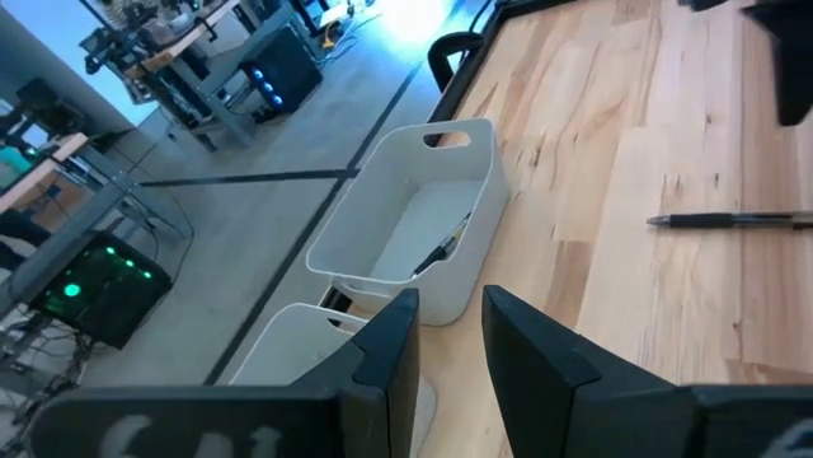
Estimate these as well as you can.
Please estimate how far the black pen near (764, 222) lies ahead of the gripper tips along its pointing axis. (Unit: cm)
18.5 cm.
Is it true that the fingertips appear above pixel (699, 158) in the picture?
No.
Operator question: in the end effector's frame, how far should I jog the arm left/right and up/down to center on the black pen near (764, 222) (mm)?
245 mm to the right; 38 mm down.
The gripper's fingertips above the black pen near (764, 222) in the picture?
No.
